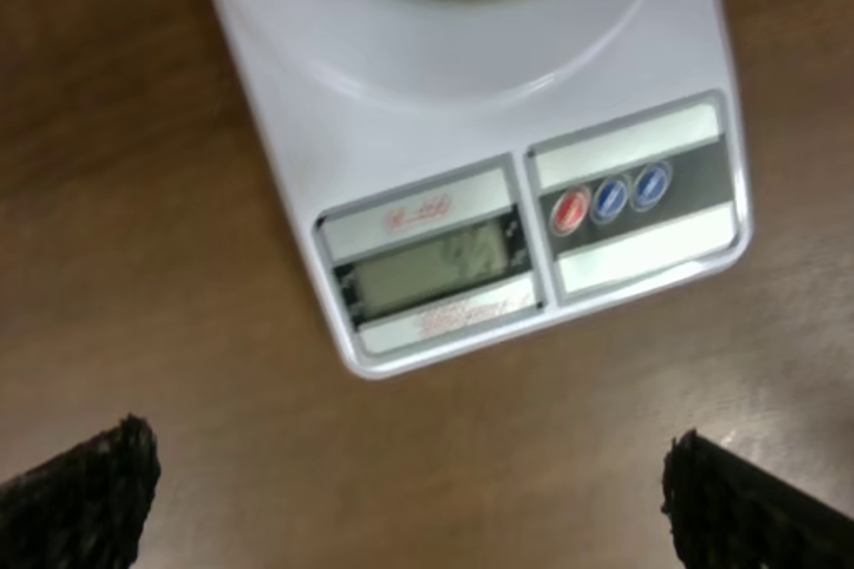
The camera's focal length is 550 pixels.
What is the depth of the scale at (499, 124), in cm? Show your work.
Actual span: about 15.6 cm
Edge pixels: (274, 179), (726, 36)
Apparent span = sqrt((726 - 274)^2 + (179 - 36)^2) = 474 px
Depth = focal length * actual span / apparent span = 550 * 15.6 / 474 = 18.1 cm
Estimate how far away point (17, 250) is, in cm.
19.9
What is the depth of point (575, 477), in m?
0.221
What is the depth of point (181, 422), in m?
0.211
